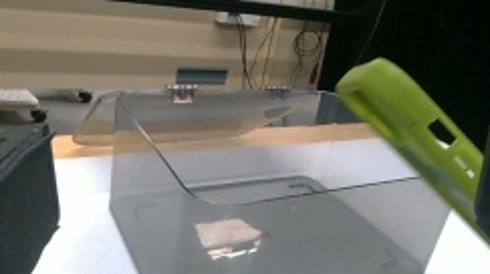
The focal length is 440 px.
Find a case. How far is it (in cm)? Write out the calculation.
Location: (408, 119)
Endpoints: (404, 155), (445, 114)
Size in pixels = √((445 - 404)² + (155 - 114)²) = 58 px
Real size ≈ 2.1 cm
Depth = focal length × real size / size in pixels = 440 × 2.1 / 58 = 15.9 cm
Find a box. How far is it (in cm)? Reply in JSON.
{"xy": [277, 210], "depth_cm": 23.8}
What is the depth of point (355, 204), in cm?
26.8
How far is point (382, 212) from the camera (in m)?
0.285
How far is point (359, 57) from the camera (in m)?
1.510
